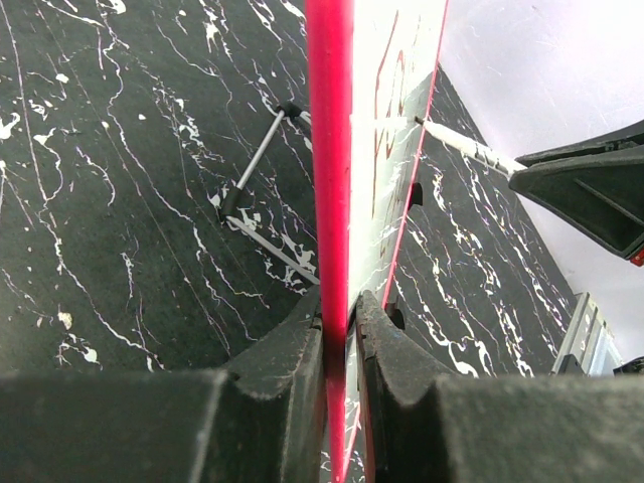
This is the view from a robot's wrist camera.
Tell me the distance from the viewpoint to pixel [458, 95]. Use centimetres. Digits only. Answer: 70.6
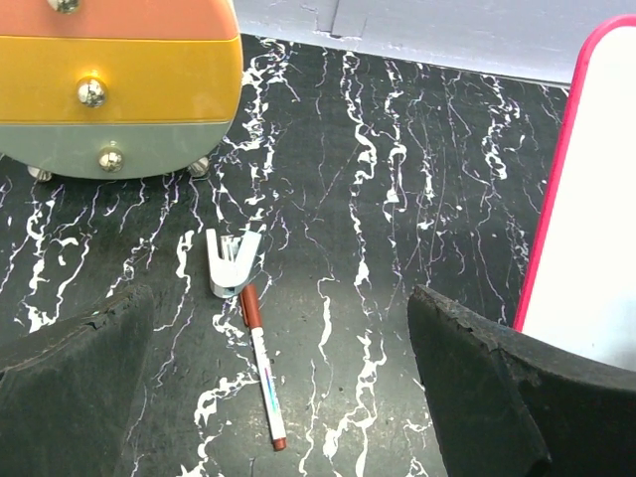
Tell me the distance from the viewpoint to pixel [545, 85]. Use centimetres. Digits only. Answer: 66.6
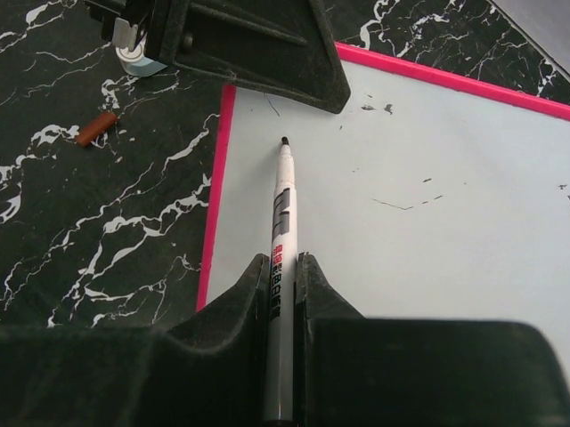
Tell me the distance from the viewpoint to pixel [122, 80]. Use centimetres. Digits only. Answer: 39.4
